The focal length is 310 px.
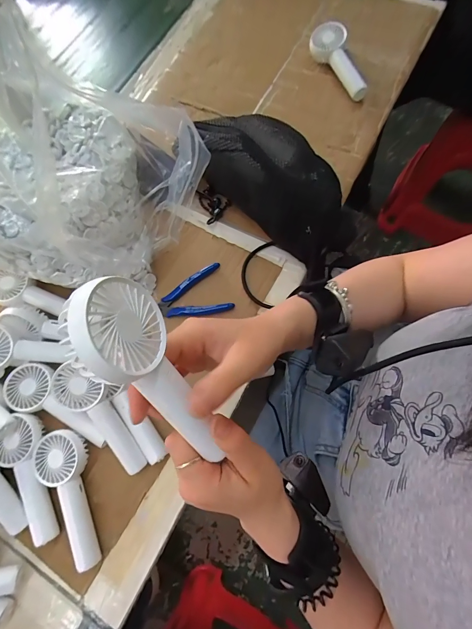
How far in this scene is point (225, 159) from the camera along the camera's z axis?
0.41 m

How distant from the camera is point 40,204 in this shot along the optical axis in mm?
310

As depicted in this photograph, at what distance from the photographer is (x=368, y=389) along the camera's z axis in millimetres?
276

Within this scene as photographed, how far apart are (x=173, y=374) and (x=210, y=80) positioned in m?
0.57

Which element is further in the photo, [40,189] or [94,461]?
[94,461]

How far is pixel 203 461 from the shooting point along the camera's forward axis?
0.21 metres

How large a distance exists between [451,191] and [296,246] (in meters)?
1.40

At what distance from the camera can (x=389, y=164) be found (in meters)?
1.24

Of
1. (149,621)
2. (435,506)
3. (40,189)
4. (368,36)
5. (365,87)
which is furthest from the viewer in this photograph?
(149,621)

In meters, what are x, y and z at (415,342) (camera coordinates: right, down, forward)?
(0.147, 0.023, 0.252)

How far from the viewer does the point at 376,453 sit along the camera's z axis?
0.797 ft

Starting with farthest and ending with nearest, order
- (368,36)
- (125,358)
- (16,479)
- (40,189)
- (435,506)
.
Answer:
(368,36), (16,479), (40,189), (435,506), (125,358)

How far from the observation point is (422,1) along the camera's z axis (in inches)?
21.44

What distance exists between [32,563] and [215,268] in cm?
40.3

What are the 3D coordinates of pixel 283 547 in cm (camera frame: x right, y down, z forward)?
(3.8, 18.8, 24.8)

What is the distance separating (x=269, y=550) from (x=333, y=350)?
0.564 ft

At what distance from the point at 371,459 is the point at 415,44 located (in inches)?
28.40

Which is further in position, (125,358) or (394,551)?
(394,551)

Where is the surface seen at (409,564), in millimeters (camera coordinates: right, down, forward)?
(109, 157, 194)

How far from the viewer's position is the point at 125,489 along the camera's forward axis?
0.36 metres

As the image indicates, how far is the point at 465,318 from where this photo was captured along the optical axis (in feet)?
0.72

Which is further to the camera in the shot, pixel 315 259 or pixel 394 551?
pixel 315 259

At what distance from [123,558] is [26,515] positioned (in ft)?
0.38
